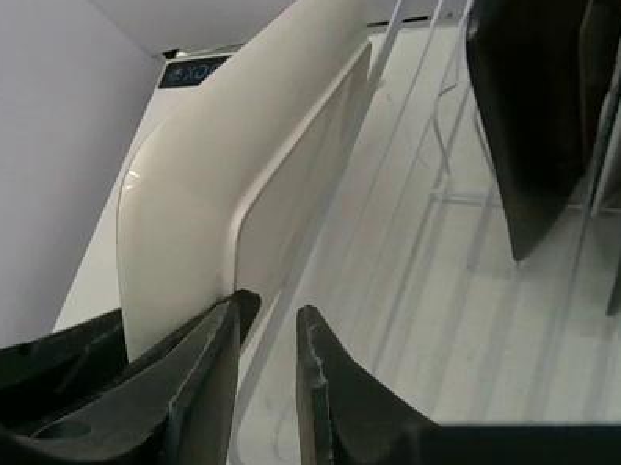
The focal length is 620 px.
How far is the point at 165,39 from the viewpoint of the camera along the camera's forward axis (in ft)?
2.22

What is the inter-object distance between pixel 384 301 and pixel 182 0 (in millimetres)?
377

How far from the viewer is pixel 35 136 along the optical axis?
0.60 m

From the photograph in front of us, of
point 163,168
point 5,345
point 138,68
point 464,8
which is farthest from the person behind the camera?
point 138,68

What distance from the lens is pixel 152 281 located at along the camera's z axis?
21.0 centimetres

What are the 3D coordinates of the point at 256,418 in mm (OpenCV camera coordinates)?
(-39, 132, 430)

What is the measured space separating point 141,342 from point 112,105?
0.51 metres

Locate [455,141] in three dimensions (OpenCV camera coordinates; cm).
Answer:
(10.4, -6.5, 44.9)

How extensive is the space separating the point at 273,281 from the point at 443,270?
15.9 centimetres

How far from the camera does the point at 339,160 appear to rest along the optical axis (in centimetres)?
35.3

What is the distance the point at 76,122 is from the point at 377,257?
379 mm

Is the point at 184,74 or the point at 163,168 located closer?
the point at 163,168

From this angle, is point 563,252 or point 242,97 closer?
point 242,97

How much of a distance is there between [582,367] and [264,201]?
217 millimetres

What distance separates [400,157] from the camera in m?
0.47

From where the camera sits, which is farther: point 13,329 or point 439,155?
point 13,329

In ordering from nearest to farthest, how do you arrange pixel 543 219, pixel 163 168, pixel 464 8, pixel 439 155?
pixel 163 168 → pixel 543 219 → pixel 439 155 → pixel 464 8

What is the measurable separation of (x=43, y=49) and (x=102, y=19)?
8.4cm

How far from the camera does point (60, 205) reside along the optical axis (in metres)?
0.63

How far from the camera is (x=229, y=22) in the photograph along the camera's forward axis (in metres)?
0.62

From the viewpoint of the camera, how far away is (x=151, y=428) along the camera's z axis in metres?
0.07

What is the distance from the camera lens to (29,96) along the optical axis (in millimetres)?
592

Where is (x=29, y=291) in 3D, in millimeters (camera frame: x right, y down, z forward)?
(-283, 60, 604)
